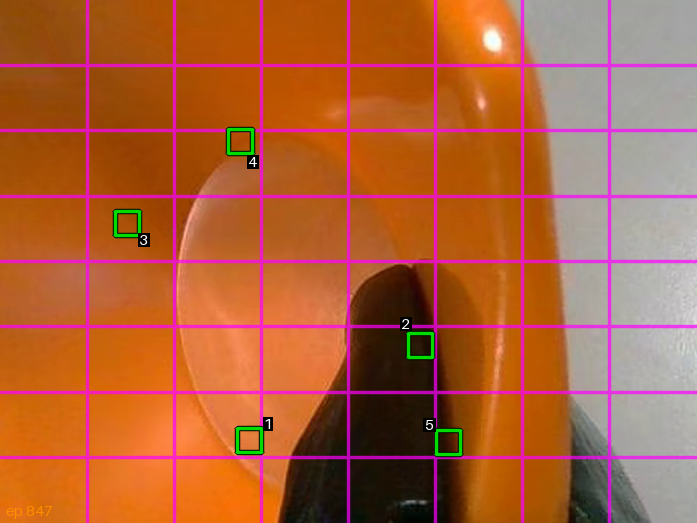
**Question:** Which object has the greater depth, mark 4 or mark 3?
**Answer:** mark 3

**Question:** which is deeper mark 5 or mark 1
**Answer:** mark 1

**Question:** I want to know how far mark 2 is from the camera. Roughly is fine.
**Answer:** approximately 7 centimeters

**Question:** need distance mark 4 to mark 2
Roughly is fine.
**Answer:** approximately 8 centimeters

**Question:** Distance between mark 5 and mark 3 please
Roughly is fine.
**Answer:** approximately 13 centimeters

